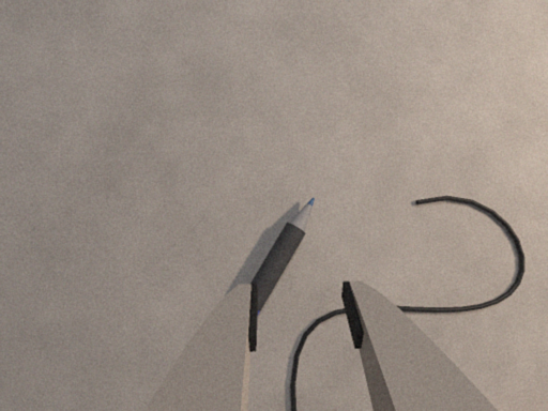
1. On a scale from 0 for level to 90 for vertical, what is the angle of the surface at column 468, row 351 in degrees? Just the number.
0
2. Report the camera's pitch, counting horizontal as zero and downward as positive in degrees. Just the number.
81
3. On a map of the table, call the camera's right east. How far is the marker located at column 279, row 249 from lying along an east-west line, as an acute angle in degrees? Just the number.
59
